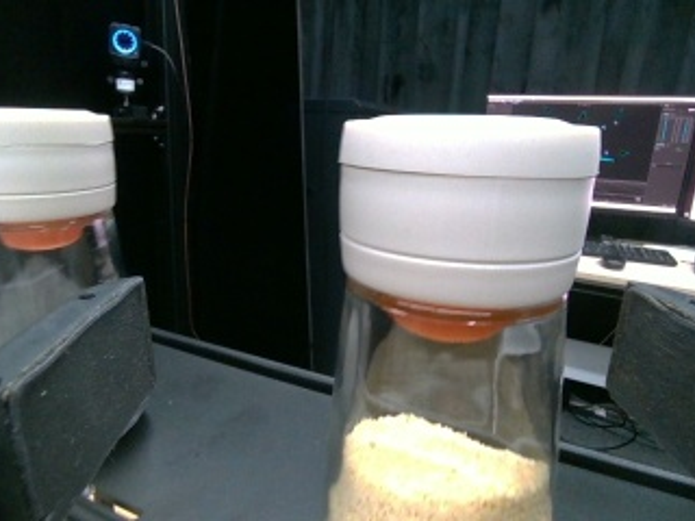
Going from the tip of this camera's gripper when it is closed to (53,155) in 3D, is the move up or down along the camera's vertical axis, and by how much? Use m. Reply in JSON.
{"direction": "up", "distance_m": 0.040}

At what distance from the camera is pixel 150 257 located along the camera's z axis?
4.272 ft

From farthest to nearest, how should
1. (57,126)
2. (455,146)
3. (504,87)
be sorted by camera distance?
(504,87) → (57,126) → (455,146)

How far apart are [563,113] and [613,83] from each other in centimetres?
28.3

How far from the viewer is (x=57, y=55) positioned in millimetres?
992

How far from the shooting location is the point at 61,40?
99.2cm

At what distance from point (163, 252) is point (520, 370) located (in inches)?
52.09

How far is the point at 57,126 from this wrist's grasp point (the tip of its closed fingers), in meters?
0.12

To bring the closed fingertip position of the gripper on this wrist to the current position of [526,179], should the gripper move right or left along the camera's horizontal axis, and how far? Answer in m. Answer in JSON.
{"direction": "right", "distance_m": 0.025}

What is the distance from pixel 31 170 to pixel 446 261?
0.13 metres

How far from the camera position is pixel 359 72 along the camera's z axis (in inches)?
91.40

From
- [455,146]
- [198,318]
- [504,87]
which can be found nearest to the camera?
[455,146]

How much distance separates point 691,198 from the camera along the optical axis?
1637mm

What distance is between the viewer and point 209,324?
1420 millimetres

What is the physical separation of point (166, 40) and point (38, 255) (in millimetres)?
1192

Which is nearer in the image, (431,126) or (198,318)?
(431,126)

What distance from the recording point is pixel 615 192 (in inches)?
68.47

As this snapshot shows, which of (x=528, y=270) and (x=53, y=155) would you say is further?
(x=53, y=155)

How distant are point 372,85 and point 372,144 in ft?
7.78

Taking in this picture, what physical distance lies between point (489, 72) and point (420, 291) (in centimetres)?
221.9

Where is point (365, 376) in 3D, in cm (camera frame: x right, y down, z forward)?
(0.4, 2.5, 10.0)

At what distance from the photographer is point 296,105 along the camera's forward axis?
47.20 inches

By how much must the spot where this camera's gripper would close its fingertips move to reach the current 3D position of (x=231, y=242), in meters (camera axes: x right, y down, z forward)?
(-0.339, -0.059, 1.234)

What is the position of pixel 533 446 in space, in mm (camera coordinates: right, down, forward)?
(38, 38, 98)

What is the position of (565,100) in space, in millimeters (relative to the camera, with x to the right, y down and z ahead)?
(807, -591, 1759)

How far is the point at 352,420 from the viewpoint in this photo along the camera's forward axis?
104 millimetres

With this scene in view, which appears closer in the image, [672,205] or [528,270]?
[528,270]
